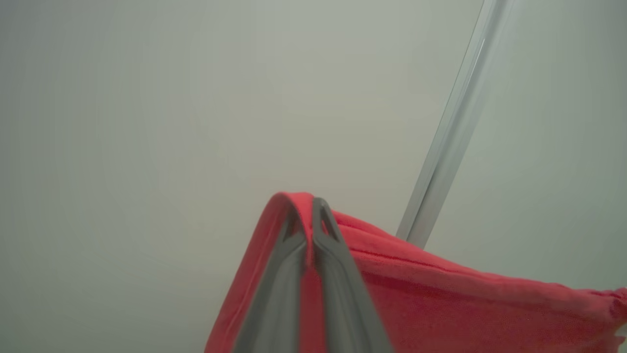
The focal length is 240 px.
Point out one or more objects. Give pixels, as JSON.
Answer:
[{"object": "garment", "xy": [440, 304]}]

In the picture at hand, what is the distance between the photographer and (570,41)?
1.361 ft

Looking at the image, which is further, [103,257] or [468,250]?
[468,250]

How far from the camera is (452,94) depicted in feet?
1.281

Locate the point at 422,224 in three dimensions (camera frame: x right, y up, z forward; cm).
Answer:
(21.1, -7.1, 46.5)

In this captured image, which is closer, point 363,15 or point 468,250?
point 363,15

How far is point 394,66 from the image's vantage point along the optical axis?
361 mm

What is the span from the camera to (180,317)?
1.278 ft

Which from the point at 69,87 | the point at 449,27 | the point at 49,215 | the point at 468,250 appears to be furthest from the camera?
the point at 468,250

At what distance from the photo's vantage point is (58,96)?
0.900 ft

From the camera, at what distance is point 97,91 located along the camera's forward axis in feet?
0.931

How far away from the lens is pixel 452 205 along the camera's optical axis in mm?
464

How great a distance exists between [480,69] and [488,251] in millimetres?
370

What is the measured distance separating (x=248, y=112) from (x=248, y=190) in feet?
0.376

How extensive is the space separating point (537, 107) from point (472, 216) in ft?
0.783

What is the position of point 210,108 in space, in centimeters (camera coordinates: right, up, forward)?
(-13.8, 10.7, 32.1)

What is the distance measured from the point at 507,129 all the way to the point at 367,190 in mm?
293

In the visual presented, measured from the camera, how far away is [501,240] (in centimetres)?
50.9
